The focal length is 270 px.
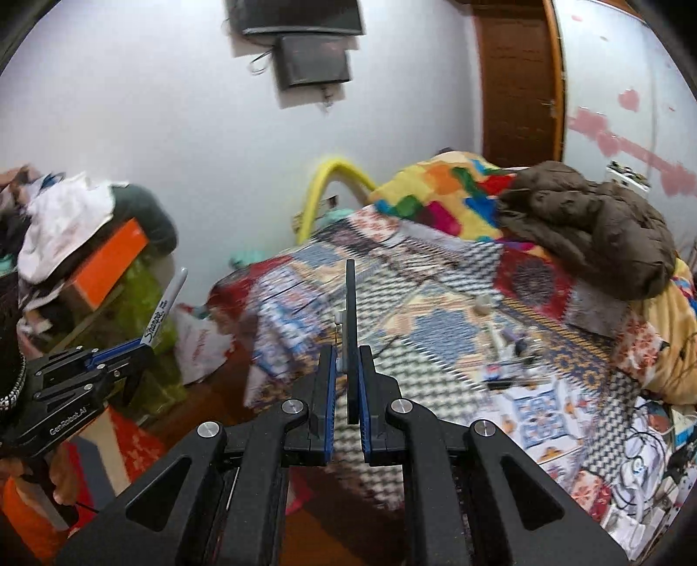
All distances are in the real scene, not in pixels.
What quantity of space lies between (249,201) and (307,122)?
506 mm

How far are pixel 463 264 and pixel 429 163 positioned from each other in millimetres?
457

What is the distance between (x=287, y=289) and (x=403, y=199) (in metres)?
0.520

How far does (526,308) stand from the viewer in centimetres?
45.9

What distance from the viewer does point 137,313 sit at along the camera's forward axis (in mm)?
606

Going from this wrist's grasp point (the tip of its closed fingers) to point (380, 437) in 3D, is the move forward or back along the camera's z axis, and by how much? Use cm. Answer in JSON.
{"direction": "back", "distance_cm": 6.2}

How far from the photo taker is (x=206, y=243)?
3.724 ft

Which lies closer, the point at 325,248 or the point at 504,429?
the point at 504,429

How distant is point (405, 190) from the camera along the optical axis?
0.851 m

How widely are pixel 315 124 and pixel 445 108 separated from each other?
1388mm

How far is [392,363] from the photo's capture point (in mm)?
428

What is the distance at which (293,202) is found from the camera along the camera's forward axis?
1348mm

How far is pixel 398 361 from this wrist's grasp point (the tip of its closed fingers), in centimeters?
32.6

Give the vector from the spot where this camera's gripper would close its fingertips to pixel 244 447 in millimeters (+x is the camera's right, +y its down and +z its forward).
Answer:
(-28, 9, -66)

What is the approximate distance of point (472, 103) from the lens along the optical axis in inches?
80.75

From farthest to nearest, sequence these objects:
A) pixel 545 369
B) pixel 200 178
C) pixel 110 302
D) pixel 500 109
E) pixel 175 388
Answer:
pixel 500 109, pixel 200 178, pixel 175 388, pixel 110 302, pixel 545 369

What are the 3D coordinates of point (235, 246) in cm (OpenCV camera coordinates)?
(-51.5, -20.5, 124.5)

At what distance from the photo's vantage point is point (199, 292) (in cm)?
121.3

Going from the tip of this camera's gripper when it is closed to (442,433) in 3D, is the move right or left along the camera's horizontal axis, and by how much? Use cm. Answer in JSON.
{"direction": "right", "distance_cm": 2.7}

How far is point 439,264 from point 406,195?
0.967 ft

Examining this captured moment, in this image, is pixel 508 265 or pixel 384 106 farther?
pixel 384 106

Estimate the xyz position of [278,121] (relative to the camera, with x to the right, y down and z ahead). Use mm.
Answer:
(-295, -796, 1082)

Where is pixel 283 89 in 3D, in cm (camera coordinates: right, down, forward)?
(-27.0, -94.8, 100.7)

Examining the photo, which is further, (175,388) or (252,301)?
(175,388)

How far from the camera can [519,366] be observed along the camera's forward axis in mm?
367

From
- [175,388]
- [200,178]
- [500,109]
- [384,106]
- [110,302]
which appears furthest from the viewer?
[500,109]
